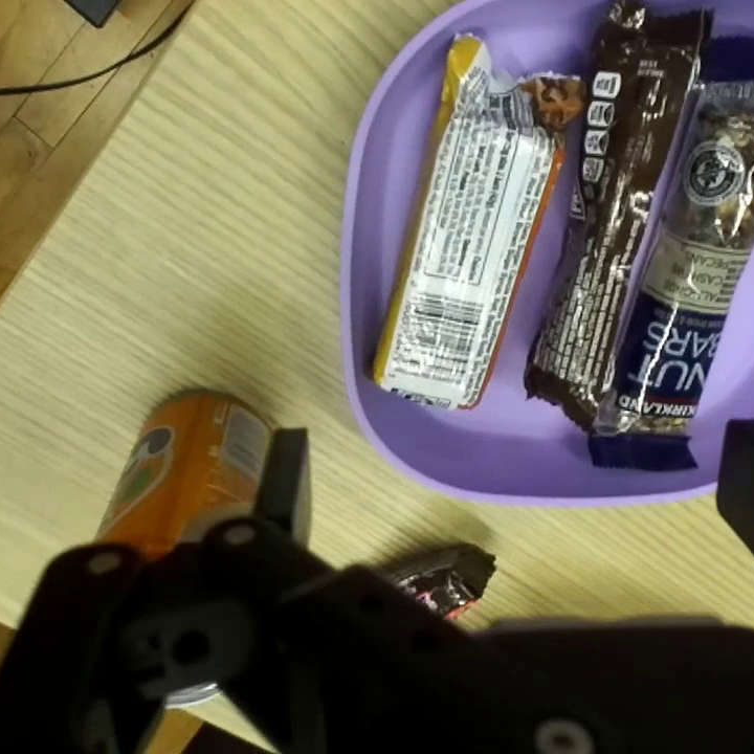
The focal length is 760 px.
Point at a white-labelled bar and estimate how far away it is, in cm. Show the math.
Location: (464, 251)
Edges: (406, 398), (515, 78)
Size in the image = sqrt((515 - 406)^2 + (398 - 78)^2) = 338 px
Physical size: about 11.4 cm
Distance from the camera = focal length * physical size / size in the image = 760 * 11.4 / 338 = 25.6 cm
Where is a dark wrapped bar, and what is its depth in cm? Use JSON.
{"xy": [438, 577], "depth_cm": 31.8}
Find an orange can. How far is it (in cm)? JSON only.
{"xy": [184, 472], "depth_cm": 24.8}
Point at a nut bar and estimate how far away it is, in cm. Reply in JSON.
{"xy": [701, 261], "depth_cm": 25.9}
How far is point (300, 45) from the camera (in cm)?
24.9
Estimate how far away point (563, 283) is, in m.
0.262
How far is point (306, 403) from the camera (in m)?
0.307
